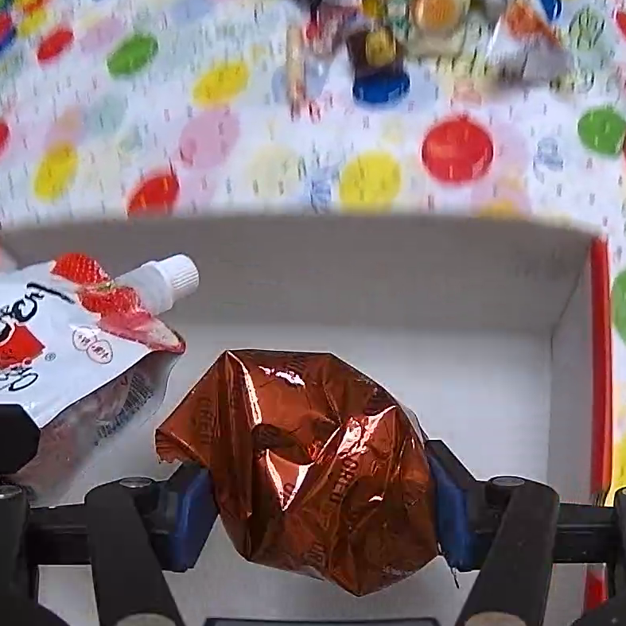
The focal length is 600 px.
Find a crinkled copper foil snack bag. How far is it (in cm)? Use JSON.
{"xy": [316, 464], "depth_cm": 12.6}
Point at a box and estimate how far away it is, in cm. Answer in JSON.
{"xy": [480, 321], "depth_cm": 28.7}
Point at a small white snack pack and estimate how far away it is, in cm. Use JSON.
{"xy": [56, 339], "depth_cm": 16.2}
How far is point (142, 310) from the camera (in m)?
0.182
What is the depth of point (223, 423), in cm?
13.4
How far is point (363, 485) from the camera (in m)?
0.125
